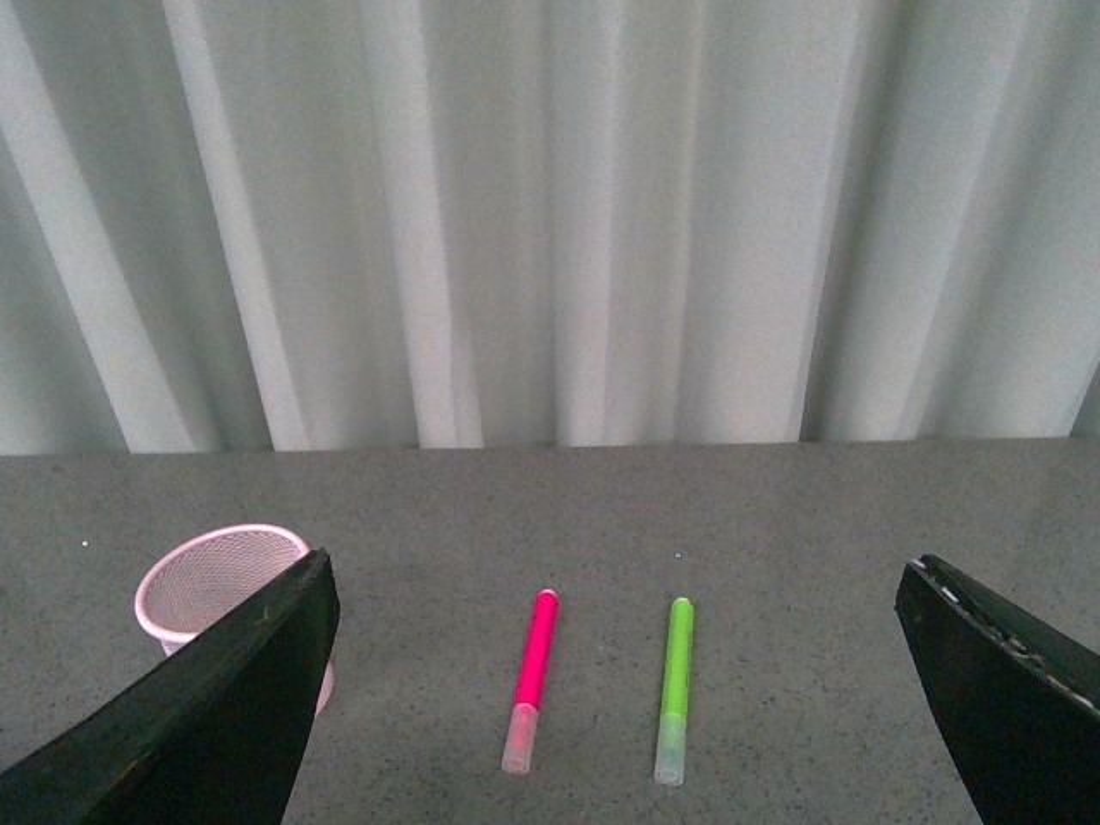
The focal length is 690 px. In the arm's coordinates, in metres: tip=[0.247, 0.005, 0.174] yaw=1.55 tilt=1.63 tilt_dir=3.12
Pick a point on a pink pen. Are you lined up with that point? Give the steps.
Pink pen: pixel (540, 640)
Spot straight below the gripper: below the picture
Error right in the picture ≈ -0.022 m
Error up in the picture ≈ 0.255 m
Picture right, in the arm's axes = (cos(yaw), sin(yaw)) = (cos(1.55), sin(1.55)) = (0.021, 1.000)
Picture up, in the arm's axes = (-sin(yaw), cos(yaw)) = (-1.000, 0.021)
Move = error right * picture right + error up * picture up = -0.022 * (0.021, 1.000) + 0.255 * (-1.000, 0.021) = (-0.255, -0.017) m
Target = tip + move = (0.247, 0.005) + (-0.255, -0.017) = (-0.008, -0.012) m
Length of the move = sqrt((-0.255)^2 + (-0.017)^2) = 0.256 m
Lined up (within 0.02 m)? 0.256 >= 0.02, so no
